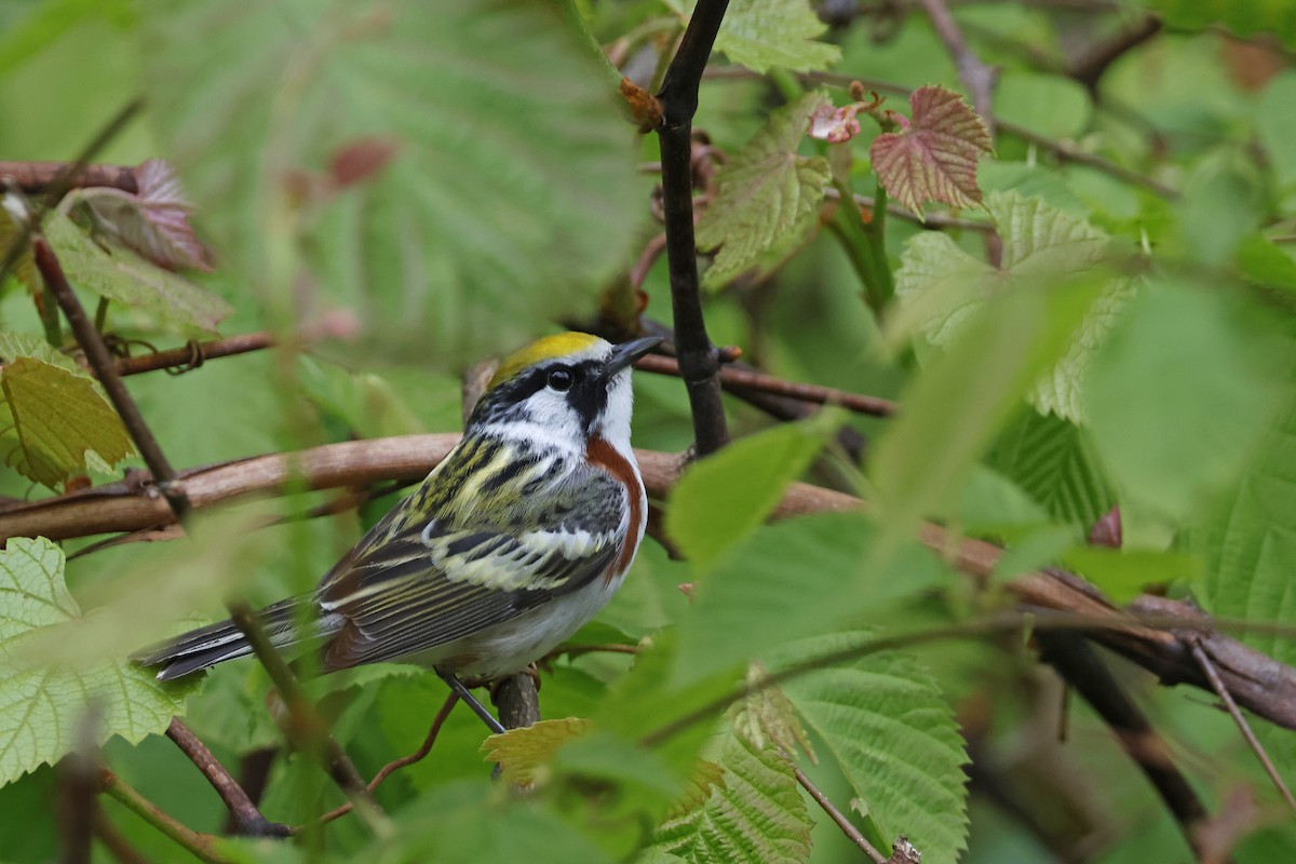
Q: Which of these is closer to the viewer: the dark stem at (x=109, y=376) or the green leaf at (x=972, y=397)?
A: The green leaf
